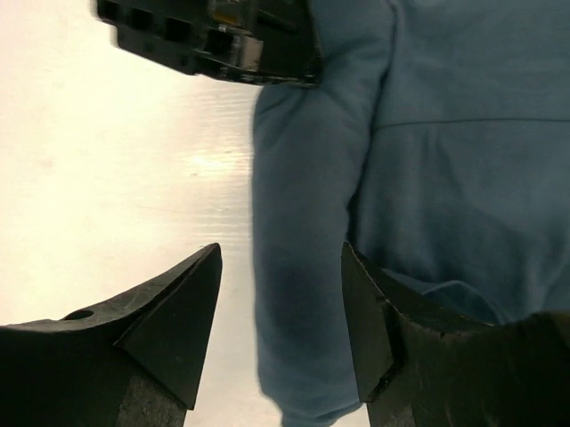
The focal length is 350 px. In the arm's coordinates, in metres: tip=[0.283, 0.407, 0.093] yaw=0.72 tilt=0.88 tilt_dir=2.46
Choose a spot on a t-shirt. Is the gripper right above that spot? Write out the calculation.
T-shirt: at (303, 294)
Going straight down, the gripper lands at: (298, 245)
Offset right in the picture ≈ 0.004 m
Offset up in the picture ≈ -0.026 m
Picture right, in the arm's axes = (cos(yaw), sin(yaw)) = (cos(0.72), sin(0.72)) = (0.752, 0.659)
Picture up, in the arm's axes = (-sin(yaw), cos(yaw)) = (-0.659, 0.752)
Move = offset right · picture right + offset up · picture up = 0.004 · (0.752, 0.659) + (-0.026) · (-0.659, 0.752) = (0.020, -0.017) m
New position = tip + move = (0.283, 0.407) + (0.020, -0.017) = (0.303, 0.390) m
Distance to move = √(0.020² + (-0.017)²) = 0.026 m
Lined up (within 0.02 m)? 0.026 ≥ 0.02, so no
